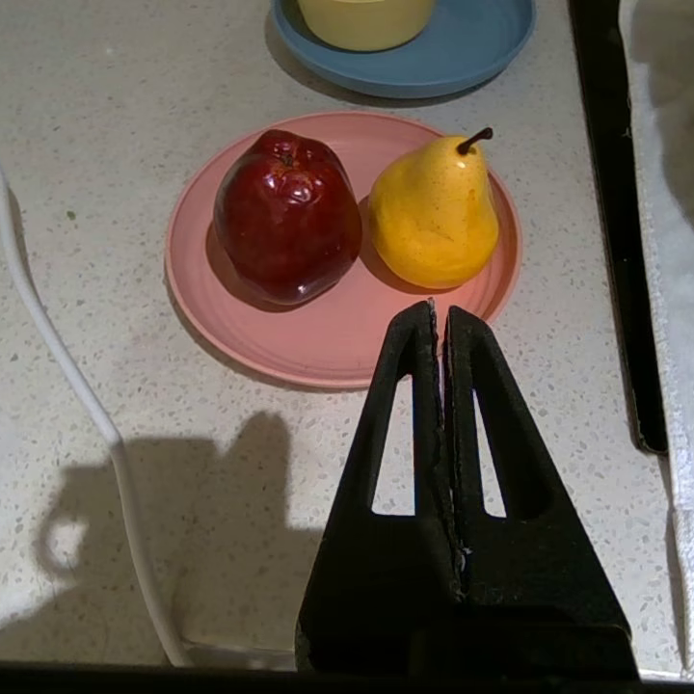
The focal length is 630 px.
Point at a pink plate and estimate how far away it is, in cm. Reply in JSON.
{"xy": [311, 345], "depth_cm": 34.3}
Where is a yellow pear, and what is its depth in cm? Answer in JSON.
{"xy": [431, 196], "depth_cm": 30.3}
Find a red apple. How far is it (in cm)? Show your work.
Position in the image: (285, 200)
Edge pixels: (250, 148), (328, 288)
Apparent span = sqrt((328 - 250)^2 + (288 - 148)^2) = 160 px
Real span ≈ 7.8 cm
Distance = focal length * real span / apparent span = 630 * 7.8 / 160 = 30.7 cm
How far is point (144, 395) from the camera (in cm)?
33.5
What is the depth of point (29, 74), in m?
0.458
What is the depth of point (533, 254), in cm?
38.1
